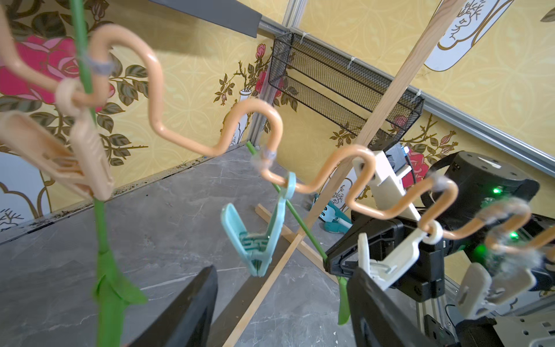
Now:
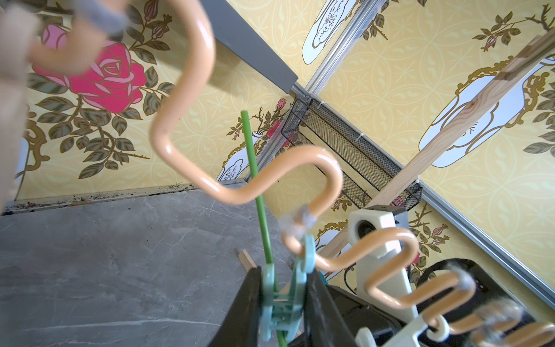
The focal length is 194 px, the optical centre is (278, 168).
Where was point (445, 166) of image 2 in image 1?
[448, 68]
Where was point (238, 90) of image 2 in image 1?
[209, 50]
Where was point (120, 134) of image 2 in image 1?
[110, 132]
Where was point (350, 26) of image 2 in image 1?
out of view
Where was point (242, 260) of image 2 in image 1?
[259, 213]
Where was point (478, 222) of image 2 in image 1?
[489, 119]
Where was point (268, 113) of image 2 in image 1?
[249, 65]
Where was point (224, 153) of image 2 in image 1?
[218, 121]
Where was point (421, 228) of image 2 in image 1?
[428, 141]
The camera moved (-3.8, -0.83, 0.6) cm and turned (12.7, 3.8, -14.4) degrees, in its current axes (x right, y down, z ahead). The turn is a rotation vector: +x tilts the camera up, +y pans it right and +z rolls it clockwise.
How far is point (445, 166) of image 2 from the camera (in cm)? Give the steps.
Match in image 1: (448, 68)
Lens distortion: small, but non-square pixels can throw off triangulation
Depth by eye ≈ 55.7 cm
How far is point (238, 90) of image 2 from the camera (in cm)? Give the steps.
Match in image 1: (209, 50)
Lens distortion: small, but non-square pixels can throw off triangulation
Depth by eye ≈ 50.7 cm
